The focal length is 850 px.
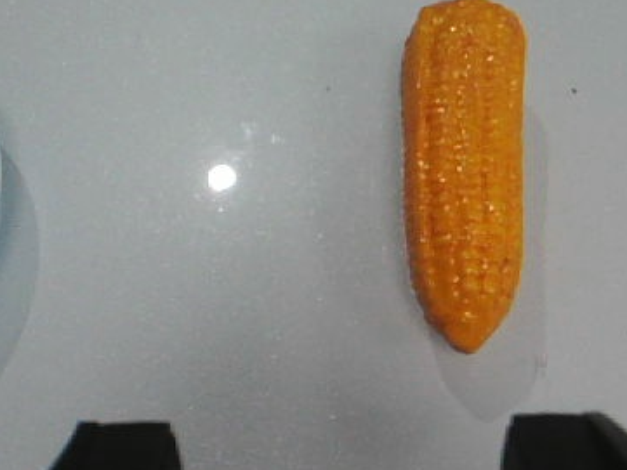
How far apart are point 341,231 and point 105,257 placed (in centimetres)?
9.1

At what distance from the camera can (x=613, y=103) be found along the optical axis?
34.0 cm

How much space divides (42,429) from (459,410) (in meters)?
0.144

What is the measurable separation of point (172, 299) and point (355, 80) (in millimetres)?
118

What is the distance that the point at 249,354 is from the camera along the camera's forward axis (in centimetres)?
30.5

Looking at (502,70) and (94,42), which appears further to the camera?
(94,42)

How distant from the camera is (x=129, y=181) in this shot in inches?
13.46

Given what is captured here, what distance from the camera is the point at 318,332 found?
12.05 inches

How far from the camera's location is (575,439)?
0.335 ft

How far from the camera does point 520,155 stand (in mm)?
297

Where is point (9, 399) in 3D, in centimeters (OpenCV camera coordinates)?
(-10.8, 5.9, 30.5)

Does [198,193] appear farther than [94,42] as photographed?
No

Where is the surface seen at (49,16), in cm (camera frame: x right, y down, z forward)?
(-11.7, -9.7, 38.5)

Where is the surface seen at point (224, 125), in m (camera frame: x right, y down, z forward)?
(-0.036, -0.045, 0.351)

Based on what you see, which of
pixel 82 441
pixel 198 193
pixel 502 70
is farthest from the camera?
pixel 198 193

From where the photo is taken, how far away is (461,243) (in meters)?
0.276

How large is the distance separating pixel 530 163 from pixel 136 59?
0.171 metres

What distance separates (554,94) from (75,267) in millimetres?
200

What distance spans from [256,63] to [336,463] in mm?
172

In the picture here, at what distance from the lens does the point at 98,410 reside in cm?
30.0

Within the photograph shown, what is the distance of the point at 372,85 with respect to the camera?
1.159 ft

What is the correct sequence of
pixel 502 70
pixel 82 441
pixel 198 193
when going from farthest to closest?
1. pixel 198 193
2. pixel 502 70
3. pixel 82 441
